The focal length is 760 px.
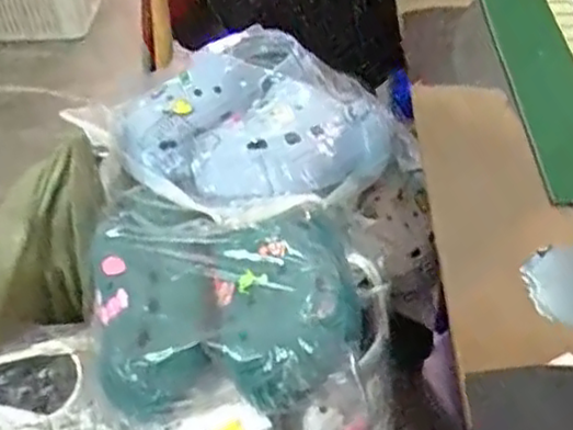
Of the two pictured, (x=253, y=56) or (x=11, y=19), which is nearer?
(x=253, y=56)

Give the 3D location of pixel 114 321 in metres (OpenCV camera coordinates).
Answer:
(-0.152, 0.095, 0.680)

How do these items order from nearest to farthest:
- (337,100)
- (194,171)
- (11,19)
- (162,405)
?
(162,405), (194,171), (337,100), (11,19)

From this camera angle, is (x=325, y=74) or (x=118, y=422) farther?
(x=325, y=74)

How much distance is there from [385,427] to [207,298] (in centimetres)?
23.7

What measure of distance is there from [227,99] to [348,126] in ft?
0.449

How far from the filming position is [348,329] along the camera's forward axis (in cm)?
62.7

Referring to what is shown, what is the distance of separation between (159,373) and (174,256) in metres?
0.112

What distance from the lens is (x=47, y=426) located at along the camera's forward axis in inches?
28.82

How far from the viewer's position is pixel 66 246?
0.843 meters

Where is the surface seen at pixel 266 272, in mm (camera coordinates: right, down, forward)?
(-17, 49, 654)

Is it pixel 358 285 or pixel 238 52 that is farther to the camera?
pixel 238 52

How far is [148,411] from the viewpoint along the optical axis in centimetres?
67.4

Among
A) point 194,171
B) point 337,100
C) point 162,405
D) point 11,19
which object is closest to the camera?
point 162,405

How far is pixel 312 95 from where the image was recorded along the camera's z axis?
2.702 feet

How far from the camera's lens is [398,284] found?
2.923 feet

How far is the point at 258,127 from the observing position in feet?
2.564

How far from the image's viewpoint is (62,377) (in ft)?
2.388

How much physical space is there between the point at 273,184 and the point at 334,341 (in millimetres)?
199

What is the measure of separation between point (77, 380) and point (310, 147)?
0.318 metres

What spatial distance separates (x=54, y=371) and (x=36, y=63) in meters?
1.317

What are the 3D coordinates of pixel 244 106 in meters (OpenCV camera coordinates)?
(-0.046, -0.119, 0.836)

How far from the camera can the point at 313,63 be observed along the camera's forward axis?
0.912 metres
